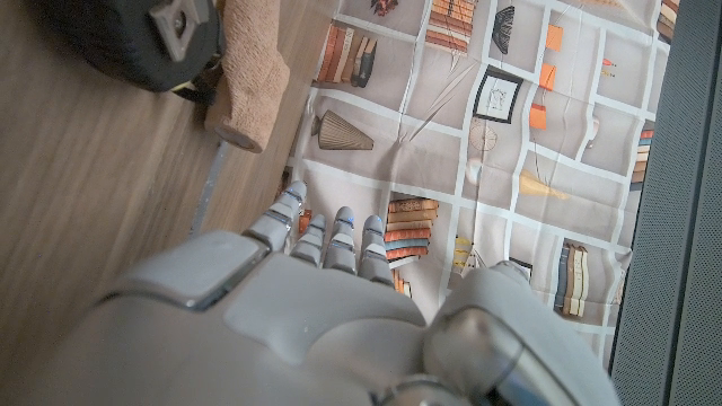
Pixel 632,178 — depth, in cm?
62.8 centimeters
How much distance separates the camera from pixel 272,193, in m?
0.470 meters
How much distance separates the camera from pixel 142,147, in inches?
6.2 inches
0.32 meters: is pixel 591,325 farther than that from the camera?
yes
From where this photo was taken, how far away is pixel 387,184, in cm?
54.7 centimeters
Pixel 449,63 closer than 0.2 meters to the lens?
no
